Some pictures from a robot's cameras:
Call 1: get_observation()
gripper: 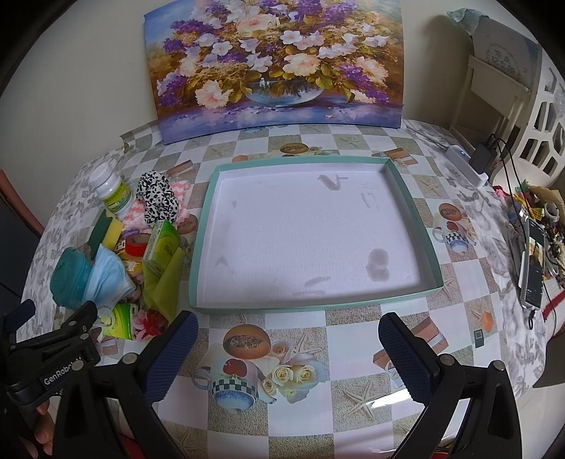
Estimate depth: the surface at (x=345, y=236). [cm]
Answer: About 27.4 centimetres
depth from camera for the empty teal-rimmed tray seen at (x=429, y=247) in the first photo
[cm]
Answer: About 23.3 centimetres
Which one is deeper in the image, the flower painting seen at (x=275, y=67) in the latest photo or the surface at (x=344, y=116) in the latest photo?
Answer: The surface at (x=344, y=116) in the latest photo
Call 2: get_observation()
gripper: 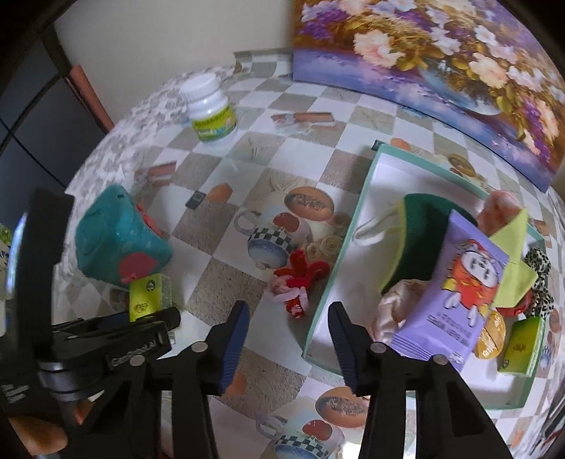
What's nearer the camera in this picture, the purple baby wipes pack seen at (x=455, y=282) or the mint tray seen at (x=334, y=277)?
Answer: The purple baby wipes pack
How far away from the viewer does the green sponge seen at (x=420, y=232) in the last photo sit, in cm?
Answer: About 14.3 centimetres
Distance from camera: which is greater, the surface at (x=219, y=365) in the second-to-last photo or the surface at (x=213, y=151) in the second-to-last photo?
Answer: The surface at (x=213, y=151) in the second-to-last photo
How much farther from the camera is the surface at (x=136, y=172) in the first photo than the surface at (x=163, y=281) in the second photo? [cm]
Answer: 22.6 centimetres
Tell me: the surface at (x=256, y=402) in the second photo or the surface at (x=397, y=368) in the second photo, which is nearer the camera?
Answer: The surface at (x=397, y=368) in the second photo
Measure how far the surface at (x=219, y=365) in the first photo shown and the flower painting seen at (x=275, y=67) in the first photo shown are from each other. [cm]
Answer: About 52.6 centimetres
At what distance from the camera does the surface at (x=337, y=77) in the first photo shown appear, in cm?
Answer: About 34.9 centimetres
